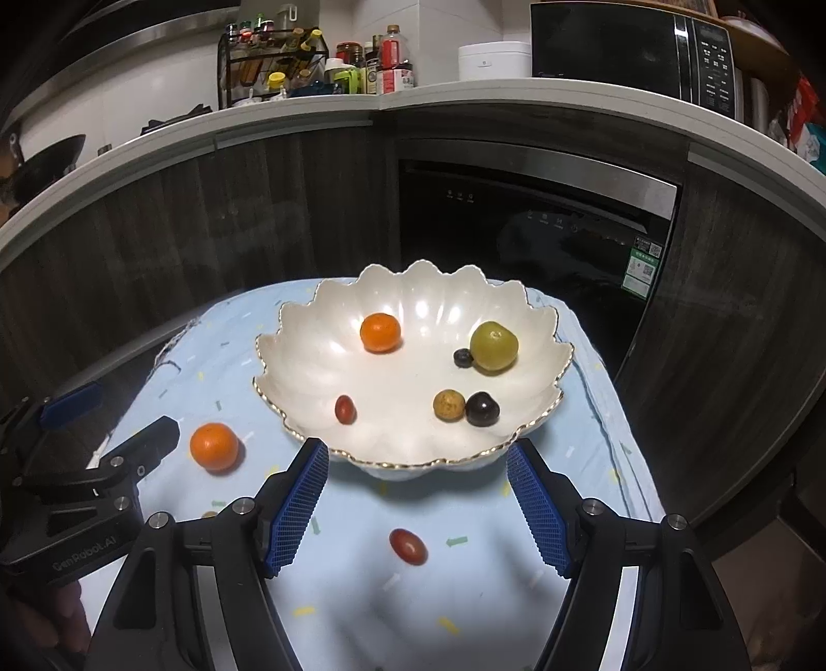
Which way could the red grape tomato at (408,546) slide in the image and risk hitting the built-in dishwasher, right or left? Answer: right
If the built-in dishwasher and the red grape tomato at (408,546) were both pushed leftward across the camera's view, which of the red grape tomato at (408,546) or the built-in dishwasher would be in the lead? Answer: the red grape tomato
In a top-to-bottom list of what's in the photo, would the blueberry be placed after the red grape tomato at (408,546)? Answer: no
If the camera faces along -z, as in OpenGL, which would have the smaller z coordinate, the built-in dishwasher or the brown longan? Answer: the built-in dishwasher
